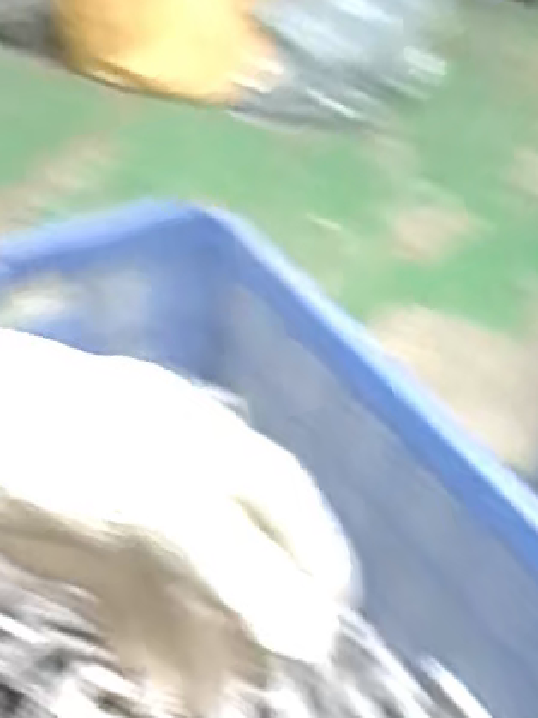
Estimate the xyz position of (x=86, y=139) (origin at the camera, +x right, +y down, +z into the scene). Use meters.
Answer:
(-0.242, -0.290, 1.349)

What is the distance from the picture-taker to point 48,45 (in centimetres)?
154.2

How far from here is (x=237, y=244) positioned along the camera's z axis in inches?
29.44

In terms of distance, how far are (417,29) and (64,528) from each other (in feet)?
4.550

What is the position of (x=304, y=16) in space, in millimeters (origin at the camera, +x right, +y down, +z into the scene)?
(51, -504, 1513)

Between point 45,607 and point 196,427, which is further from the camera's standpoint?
point 45,607

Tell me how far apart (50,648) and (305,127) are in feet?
2.875

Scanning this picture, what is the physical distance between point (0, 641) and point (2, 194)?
75.6cm

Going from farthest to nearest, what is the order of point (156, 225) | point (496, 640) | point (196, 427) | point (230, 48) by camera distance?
1. point (230, 48)
2. point (156, 225)
3. point (496, 640)
4. point (196, 427)

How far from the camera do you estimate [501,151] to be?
4.688ft

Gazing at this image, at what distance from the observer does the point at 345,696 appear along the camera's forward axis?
2.413ft

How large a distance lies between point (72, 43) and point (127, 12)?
0.103 m

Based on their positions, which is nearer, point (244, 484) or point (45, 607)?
point (244, 484)

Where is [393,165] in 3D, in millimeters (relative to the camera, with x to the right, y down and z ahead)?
(164, -257, 1372)

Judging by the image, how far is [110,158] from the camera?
4.431 ft

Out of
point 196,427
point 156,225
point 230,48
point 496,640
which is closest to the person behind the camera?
point 196,427

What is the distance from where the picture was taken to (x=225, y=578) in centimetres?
31.8

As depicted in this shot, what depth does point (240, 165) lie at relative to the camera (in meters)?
1.361

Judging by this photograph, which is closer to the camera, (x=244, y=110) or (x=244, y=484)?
(x=244, y=484)

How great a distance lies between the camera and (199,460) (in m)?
0.328

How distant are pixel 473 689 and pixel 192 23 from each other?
1.100 m

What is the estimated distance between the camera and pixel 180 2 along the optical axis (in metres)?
1.477

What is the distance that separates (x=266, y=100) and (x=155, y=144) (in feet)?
0.595
